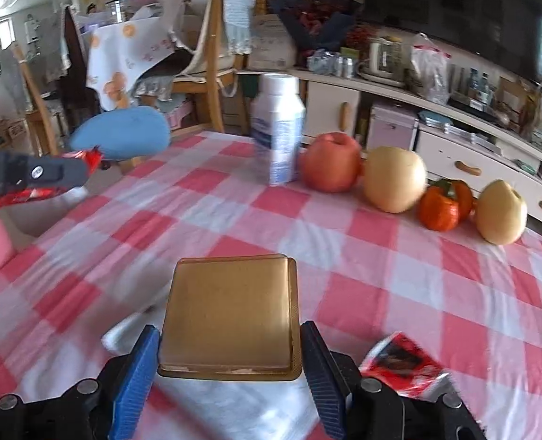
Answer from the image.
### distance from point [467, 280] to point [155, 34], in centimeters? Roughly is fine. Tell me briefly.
The 3D distance between point [467, 280] and point [155, 34] comes to 144 centimeters.

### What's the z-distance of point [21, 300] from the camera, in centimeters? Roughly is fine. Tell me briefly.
From where the picture was taken, point [21, 300] is about 19 centimeters away.

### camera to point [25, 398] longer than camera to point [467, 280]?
No

